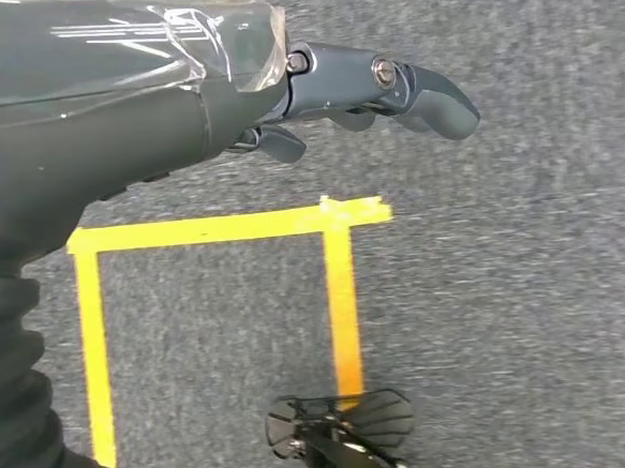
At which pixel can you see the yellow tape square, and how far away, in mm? 219,301, 591 millimeters
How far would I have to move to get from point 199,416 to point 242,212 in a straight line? 259 millimeters
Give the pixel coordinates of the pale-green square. can't see any pale-green square
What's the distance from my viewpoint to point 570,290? 534 millimeters
